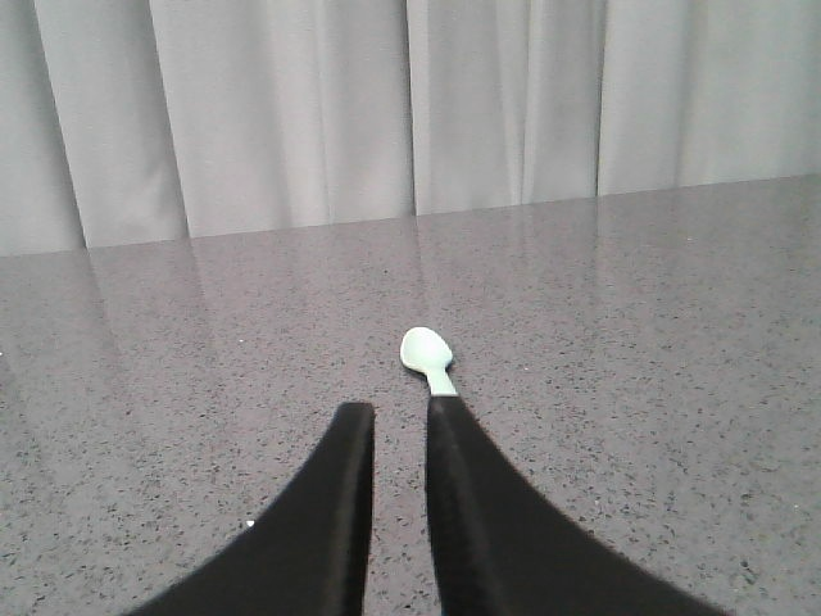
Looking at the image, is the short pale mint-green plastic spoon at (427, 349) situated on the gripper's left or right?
right
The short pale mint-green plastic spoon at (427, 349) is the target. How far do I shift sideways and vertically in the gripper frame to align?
2.5 cm right, 12.2 cm down
